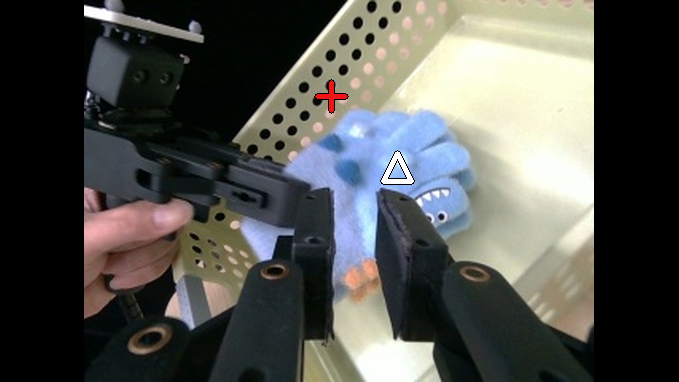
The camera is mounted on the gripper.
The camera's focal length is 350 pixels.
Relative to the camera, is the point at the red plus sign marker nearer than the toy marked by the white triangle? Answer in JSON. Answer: {"estimate": false}
